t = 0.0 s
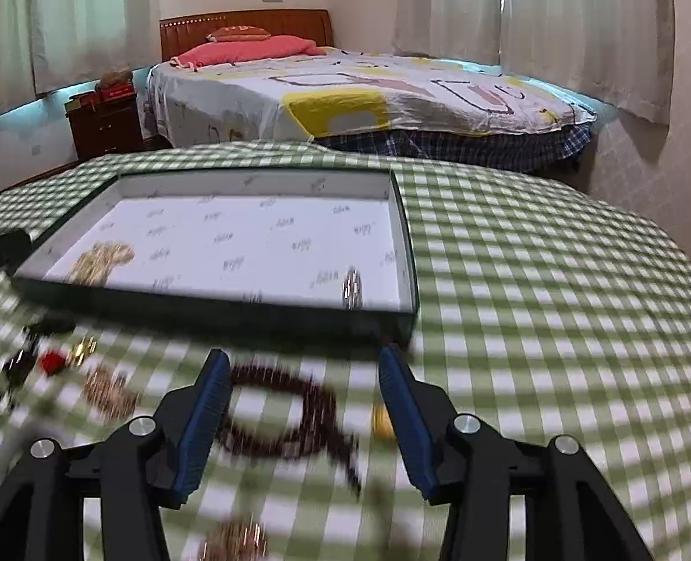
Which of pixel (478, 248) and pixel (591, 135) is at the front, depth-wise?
Pixel (478, 248)
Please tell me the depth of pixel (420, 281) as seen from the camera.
27.0 centimeters
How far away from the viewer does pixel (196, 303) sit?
19.6 centimeters
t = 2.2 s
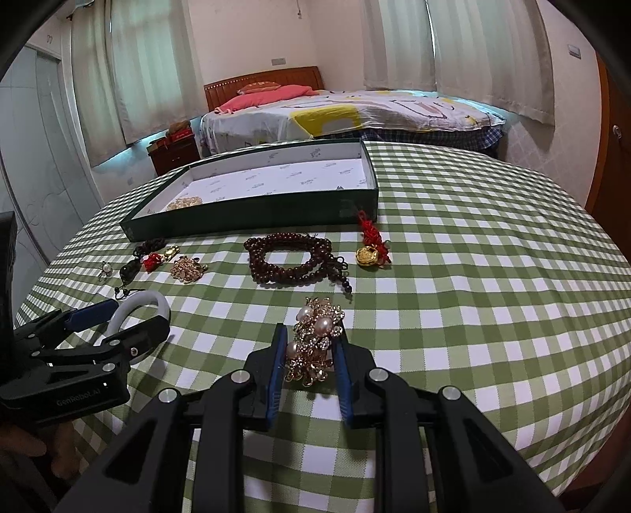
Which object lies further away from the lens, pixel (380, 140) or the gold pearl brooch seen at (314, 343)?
Pixel (380, 140)
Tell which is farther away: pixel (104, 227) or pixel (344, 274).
Pixel (104, 227)
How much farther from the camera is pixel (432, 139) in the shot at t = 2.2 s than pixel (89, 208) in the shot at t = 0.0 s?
46.4 centimeters
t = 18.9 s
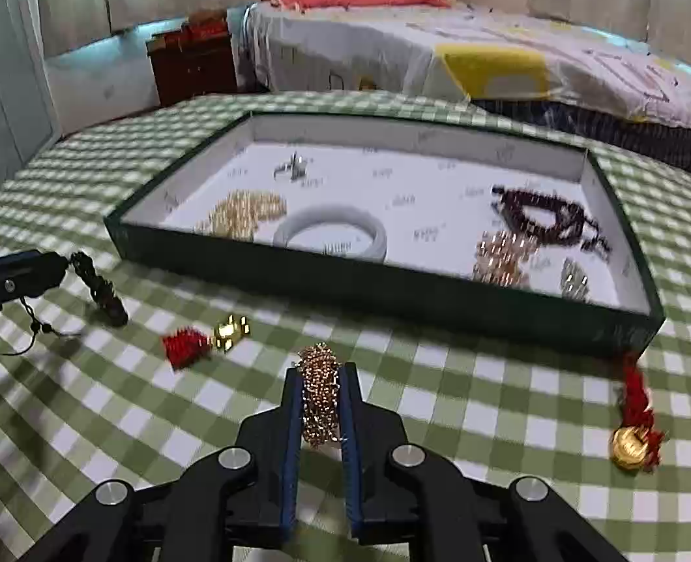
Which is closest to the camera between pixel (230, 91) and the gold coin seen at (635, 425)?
The gold coin seen at (635, 425)
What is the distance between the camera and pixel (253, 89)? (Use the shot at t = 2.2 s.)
178.3 centimeters
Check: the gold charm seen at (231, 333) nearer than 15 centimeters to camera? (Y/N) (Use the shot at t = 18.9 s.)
N
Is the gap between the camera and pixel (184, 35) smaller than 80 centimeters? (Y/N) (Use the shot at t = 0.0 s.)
N
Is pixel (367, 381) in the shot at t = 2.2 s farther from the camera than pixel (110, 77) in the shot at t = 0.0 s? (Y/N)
N
